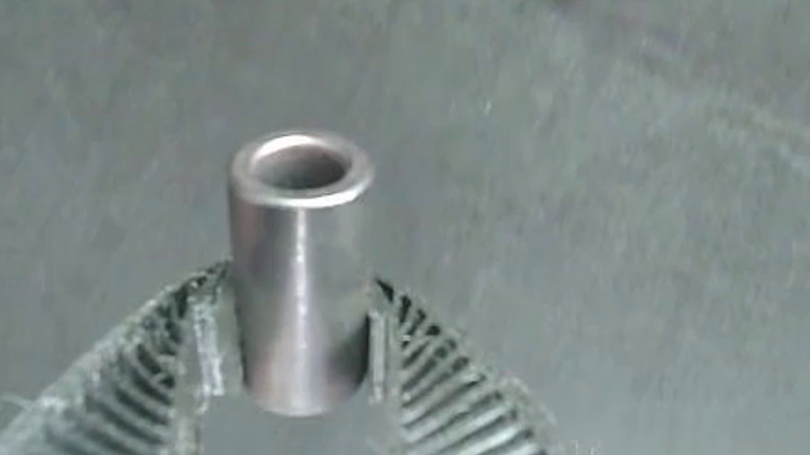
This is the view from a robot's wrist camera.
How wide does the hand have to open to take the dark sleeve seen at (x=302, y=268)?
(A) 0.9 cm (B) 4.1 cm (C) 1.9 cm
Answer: (C)
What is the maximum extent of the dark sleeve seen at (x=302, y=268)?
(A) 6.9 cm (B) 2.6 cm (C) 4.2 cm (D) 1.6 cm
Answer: (C)
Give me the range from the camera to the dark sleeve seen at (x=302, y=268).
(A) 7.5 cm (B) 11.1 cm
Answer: (B)
